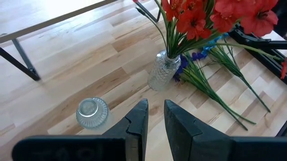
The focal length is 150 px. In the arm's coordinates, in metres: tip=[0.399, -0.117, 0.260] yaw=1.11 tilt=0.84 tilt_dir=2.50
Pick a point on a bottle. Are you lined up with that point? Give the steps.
Bottle: at (91, 113)
Spot straight below the gripper: (128, 139)
Gap right in the picture ~ -0.073 m
Gap up in the picture ~ 0.032 m
Picture right, in the arm's axes = (cos(yaw), sin(yaw)) = (cos(1.11), sin(1.11)) = (0.445, 0.896)
Picture up, in the arm's axes = (-sin(yaw), cos(yaw)) = (-0.896, 0.445)
Move = gap right * picture right + gap up * picture up = -0.073 * (0.445, 0.896) + 0.032 * (-0.896, 0.445) = (-0.061, -0.051) m
Target = tip + move = (0.399, -0.117) + (-0.061, -0.051) = (0.338, -0.168) m
Distance to move = sqrt((-0.061)**2 + (-0.051)**2) = 0.080 m
Lined up (within 0.02 m)? 0.080 >= 0.02, so no
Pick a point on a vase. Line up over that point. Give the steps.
Vase: at (164, 71)
Spot straight below the gripper: (128, 139)
Gap right in the picture ~ 0.056 m
Gap up in the picture ~ 0.119 m
Picture right, in the arm's axes = (cos(yaw), sin(yaw)) = (cos(1.11), sin(1.11)) = (0.445, 0.896)
Picture up, in the arm's axes = (-sin(yaw), cos(yaw)) = (-0.896, 0.445)
Move = gap right * picture right + gap up * picture up = 0.056 * (0.445, 0.896) + 0.119 * (-0.896, 0.445) = (-0.082, 0.103) m
Target = tip + move = (0.399, -0.117) + (-0.082, 0.103) = (0.317, -0.014) m
Distance to move = sqrt((-0.082)**2 + 0.103**2) = 0.132 m
Lined up already (within 0.02 m)? 0.132 >= 0.02, so no
